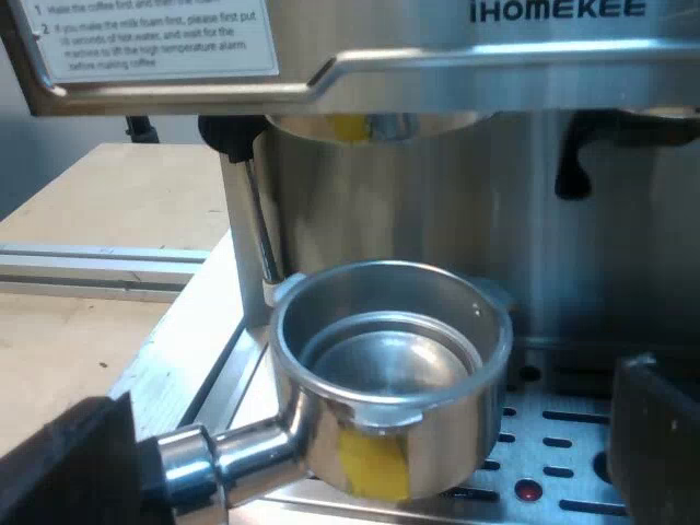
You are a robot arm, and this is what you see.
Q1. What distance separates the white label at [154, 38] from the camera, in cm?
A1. Close to 18.0 centimeters.

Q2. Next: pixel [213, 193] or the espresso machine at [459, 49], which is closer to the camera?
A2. The espresso machine at [459, 49], I think.

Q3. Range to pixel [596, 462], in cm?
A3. Pixel [596, 462] sits about 28.5 centimeters away.

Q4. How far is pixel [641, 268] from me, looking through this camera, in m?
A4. The camera is 0.315 meters from pixel [641, 268].

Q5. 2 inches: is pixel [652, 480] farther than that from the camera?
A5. Yep.

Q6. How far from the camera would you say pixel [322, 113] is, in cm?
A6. About 18.3 centimeters from the camera.

